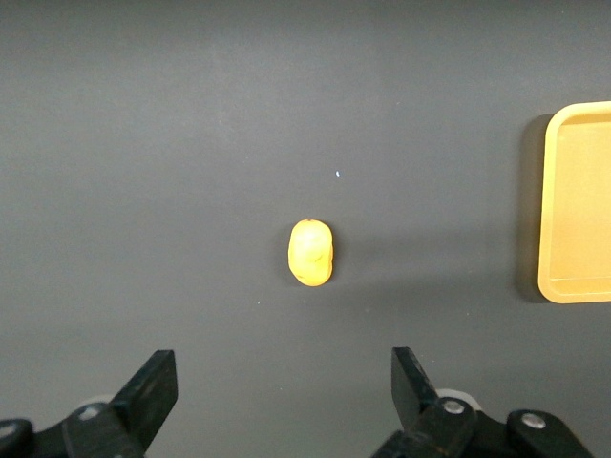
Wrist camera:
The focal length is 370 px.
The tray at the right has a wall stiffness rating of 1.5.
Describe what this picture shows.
A small yellow lump sits on a plain grey surface, with part of a yellow-orange tray at the right and two black gripper fingers at the bottom.
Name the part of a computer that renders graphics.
The GPU, or graphics processing unit
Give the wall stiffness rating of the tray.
The tray's wall stiffness rating is 1.5.
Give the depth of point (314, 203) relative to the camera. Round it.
I'd estimate 52 cm.
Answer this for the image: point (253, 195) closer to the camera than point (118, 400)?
nope
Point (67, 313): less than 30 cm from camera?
nope
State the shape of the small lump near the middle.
A rounded, uneven oval
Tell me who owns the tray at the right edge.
The photo doesn't show who owns the tray, so I can't tell.
